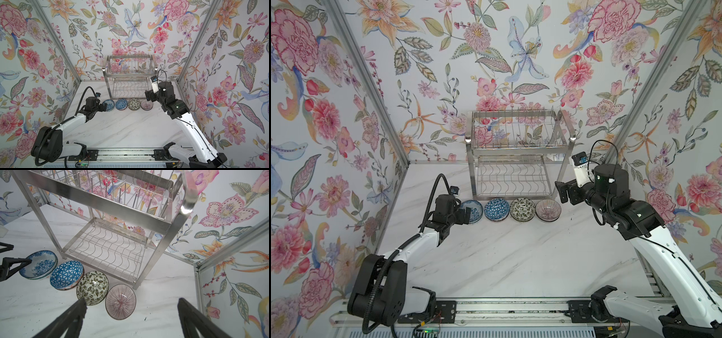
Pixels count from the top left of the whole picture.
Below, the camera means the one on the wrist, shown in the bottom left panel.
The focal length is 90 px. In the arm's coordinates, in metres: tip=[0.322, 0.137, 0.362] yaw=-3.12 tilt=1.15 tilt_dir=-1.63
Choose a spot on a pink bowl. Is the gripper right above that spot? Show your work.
Pink bowl: pixel (120, 301)
Going straight down, the gripper lands at: (113, 322)
Gap right in the image ≈ 0.021 m
Gap up in the image ≈ 0.067 m
Image right, in the arm's axes = (cos(yaw), sin(yaw)) = (cos(-3.12), sin(-3.12)) = (-1.000, -0.022)
Image up, in the arm's axes = (-sin(yaw), cos(yaw)) = (0.022, -1.000)
Move = gap right * image right + gap up * image up = 0.021 * (-1.000, -0.022) + 0.067 * (0.022, -1.000) = (-0.020, -0.067) m
Goal = tip + move = (0.322, 0.137) + (-0.020, -0.067) = (0.302, 0.070) m
Distance to move = sqrt((-0.020)^2 + (-0.067)^2) = 0.070 m
Lined up (within 0.02 m)? 0.070 >= 0.02, so no
